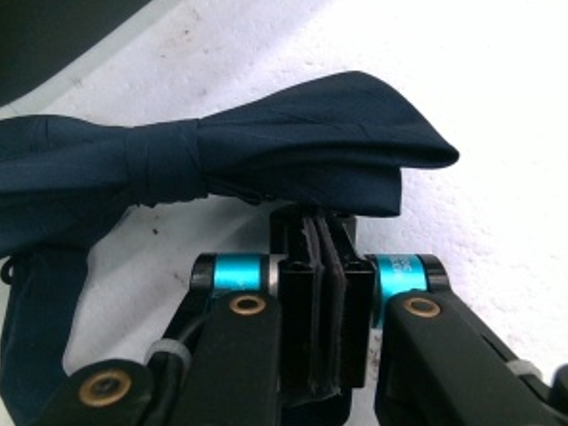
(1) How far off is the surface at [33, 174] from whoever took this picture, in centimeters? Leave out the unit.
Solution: 7.6
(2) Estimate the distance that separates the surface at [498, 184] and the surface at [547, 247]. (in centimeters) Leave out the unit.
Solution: 2.1
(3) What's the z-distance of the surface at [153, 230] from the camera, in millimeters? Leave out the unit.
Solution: 114
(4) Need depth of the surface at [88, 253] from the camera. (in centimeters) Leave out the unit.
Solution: 11.1
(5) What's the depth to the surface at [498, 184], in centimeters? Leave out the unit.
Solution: 11.9
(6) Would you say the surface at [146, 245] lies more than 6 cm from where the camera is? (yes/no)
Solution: Yes.
